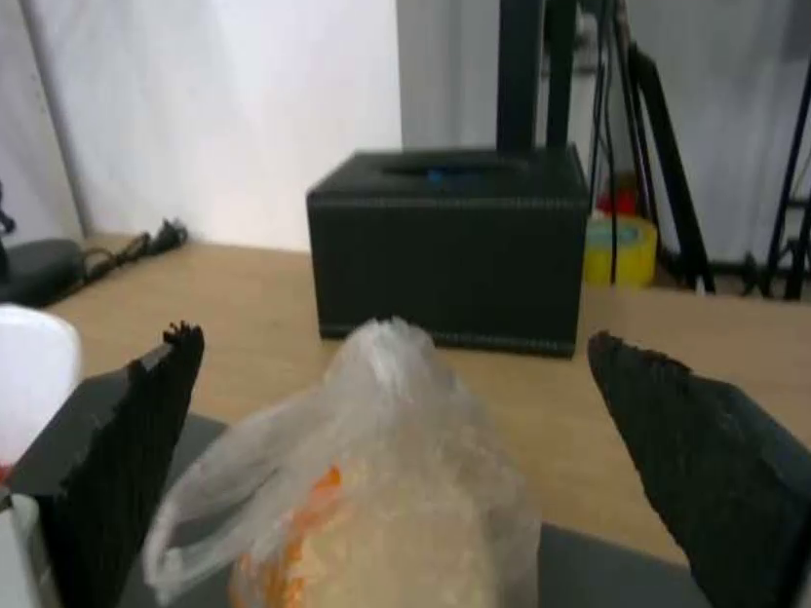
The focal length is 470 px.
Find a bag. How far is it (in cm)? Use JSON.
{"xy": [382, 527], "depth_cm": 12.5}
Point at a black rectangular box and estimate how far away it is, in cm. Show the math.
Position in the image: (457, 243)
Endpoints: (312, 251), (583, 251)
Apparent span = 583 − 312 = 271 px
Physical span ≈ 19.4 cm
Distance = focal length × physical span ÷ apparent span = 470 × 19.4 ÷ 271 = 33.6 cm
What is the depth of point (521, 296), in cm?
33.1
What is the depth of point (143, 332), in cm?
44.3
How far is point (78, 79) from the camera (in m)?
0.656
